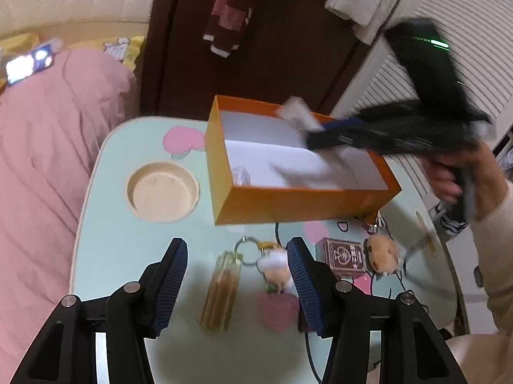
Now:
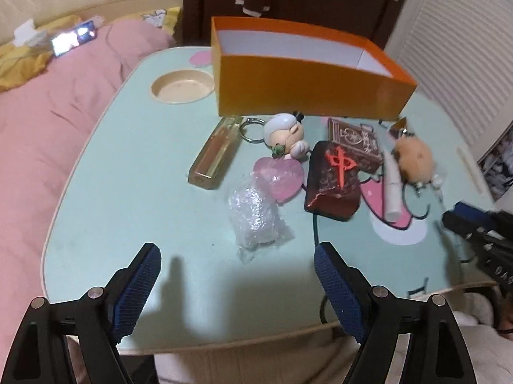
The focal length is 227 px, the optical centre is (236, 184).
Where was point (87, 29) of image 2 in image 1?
[45, 54]
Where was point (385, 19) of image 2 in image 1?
[352, 61]
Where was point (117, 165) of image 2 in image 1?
hidden
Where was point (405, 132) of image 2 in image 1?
[377, 225]
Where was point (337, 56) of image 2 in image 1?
hidden
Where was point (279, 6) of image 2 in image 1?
[249, 46]
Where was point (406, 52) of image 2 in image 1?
[369, 95]
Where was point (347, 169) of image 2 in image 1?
hidden
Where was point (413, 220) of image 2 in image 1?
hidden
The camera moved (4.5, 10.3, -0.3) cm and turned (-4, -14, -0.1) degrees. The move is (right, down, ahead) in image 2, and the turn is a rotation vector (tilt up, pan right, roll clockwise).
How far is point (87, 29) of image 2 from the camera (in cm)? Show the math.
In image 1: (45, 54)
Lens distortion: too large to triangulate
Depth ≈ 49.1 cm
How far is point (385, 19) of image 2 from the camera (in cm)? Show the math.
In image 1: (352, 61)
Lens distortion: too large to triangulate
Depth ≈ 54.9 cm
